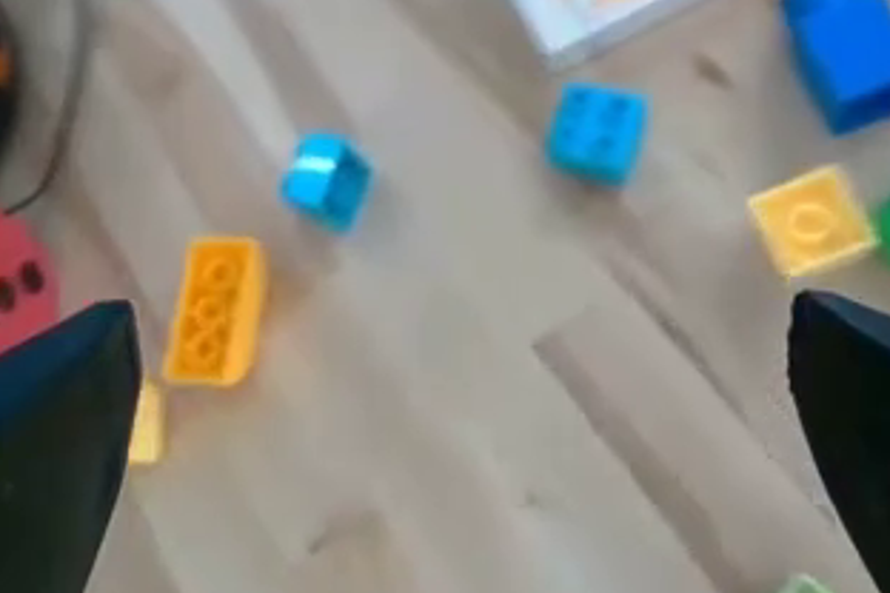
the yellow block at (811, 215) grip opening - 3.5 cm.
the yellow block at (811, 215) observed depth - 32.8 cm.
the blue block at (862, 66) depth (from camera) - 33.0 cm.
